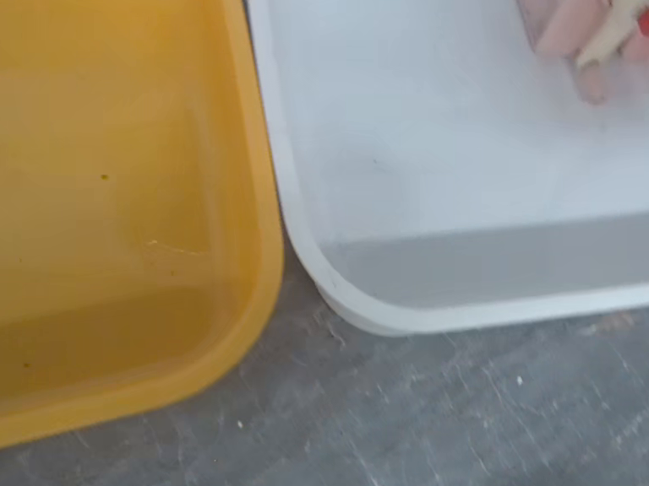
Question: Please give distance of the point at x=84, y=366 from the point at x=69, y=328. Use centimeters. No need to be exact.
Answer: roughly 2 centimetres

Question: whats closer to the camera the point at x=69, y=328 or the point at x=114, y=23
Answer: I'd say the point at x=69, y=328.

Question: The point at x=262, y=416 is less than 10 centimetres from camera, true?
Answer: no

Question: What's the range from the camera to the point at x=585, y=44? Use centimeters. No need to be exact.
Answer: Somewhere near 32 centimetres.

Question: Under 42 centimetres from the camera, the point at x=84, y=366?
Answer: yes

